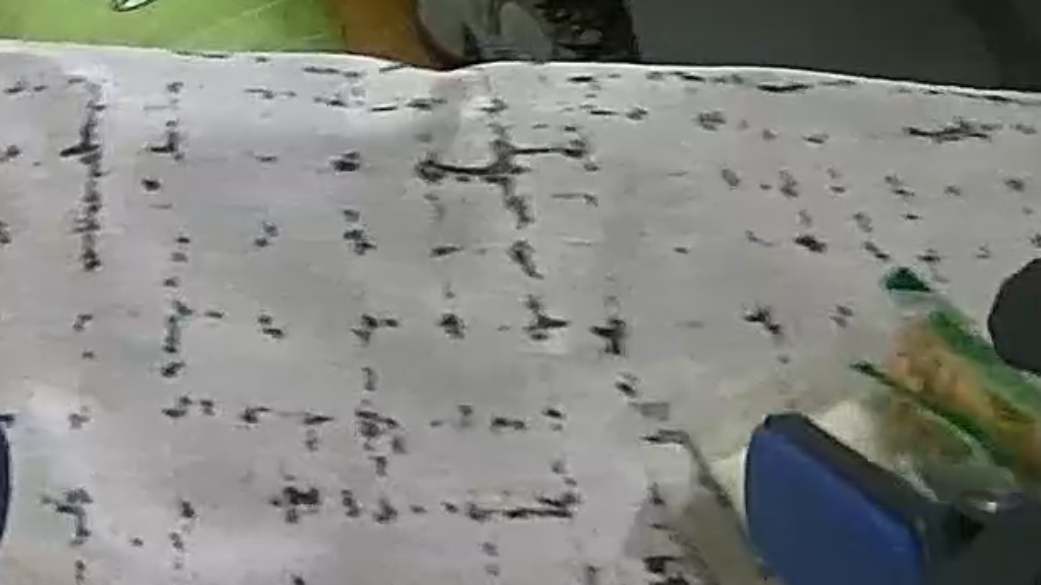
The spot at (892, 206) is 0.000 m above the table.
